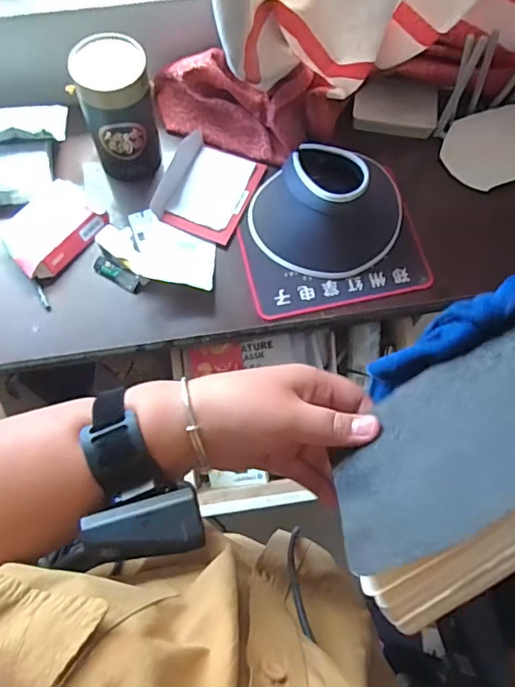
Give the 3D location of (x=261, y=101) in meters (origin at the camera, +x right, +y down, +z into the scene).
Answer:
(0.007, -0.411, 0.907)

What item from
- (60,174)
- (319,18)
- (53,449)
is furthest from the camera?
(60,174)

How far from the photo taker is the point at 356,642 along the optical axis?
0.342m

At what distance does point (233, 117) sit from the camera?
91.2 centimetres

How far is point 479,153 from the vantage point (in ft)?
3.135

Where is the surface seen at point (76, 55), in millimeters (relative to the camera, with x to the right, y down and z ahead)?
(-252, -402, 744)

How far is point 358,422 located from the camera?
335 mm

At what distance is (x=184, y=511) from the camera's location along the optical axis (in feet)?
1.044

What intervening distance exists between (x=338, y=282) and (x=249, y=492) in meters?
0.366

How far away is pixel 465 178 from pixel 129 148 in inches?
22.62

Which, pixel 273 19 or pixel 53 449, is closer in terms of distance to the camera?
pixel 53 449

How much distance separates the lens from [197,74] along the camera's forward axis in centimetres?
87.6

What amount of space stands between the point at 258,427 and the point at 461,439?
115 millimetres

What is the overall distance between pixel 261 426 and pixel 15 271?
66.3cm

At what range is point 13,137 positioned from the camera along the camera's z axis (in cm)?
86.9

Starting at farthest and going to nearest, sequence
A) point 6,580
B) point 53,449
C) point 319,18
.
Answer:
point 319,18 → point 53,449 → point 6,580

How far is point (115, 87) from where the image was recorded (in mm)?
751

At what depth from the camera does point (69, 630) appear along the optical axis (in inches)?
7.96

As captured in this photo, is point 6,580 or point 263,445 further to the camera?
point 263,445

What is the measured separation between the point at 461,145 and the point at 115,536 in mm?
917

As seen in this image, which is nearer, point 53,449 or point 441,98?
point 53,449

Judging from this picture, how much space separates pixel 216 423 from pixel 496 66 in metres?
0.891

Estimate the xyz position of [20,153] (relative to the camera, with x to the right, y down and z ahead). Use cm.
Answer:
(-39.4, -31.5, 88.7)
